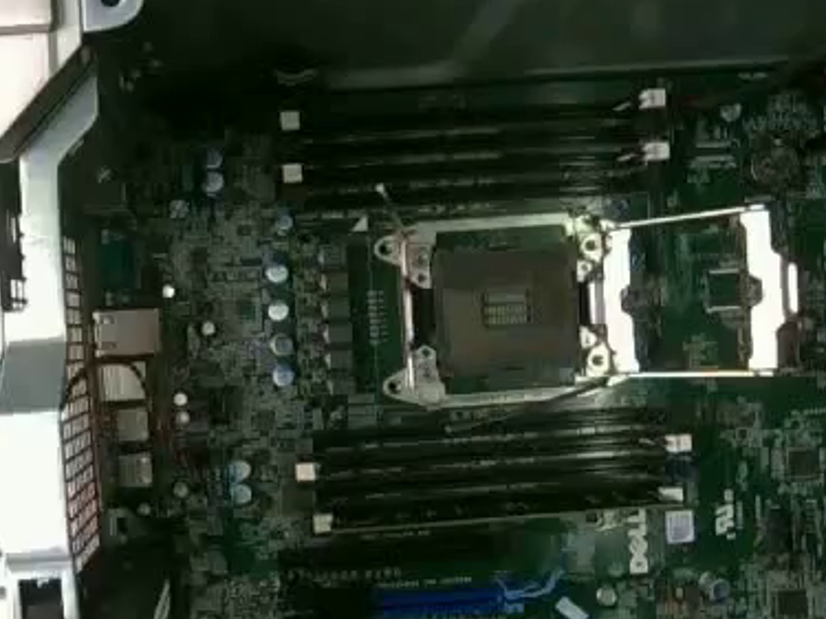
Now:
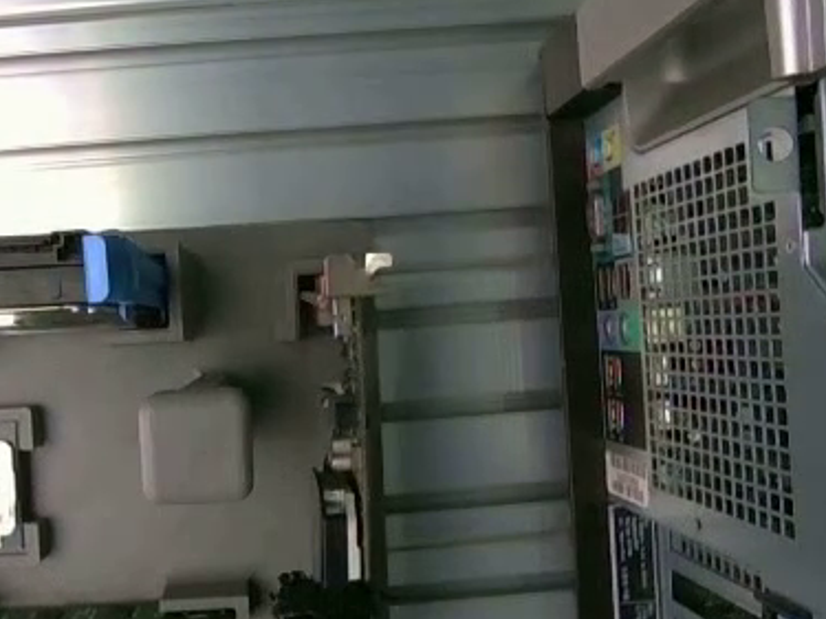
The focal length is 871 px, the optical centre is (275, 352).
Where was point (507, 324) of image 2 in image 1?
hidden
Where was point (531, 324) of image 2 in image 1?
hidden
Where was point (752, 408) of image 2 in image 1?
hidden
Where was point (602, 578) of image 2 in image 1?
out of view
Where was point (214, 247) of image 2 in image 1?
out of view
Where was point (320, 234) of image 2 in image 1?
out of view
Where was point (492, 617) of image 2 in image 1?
out of view
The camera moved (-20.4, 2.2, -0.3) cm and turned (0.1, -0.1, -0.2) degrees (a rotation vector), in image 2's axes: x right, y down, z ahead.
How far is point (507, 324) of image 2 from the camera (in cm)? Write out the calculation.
Match in image 1: hidden, so can't triangulate
Depth by eye ≈ 37.2 cm
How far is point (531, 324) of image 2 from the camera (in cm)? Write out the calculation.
Match in image 1: hidden, so can't triangulate
Depth by eye ≈ 37.2 cm
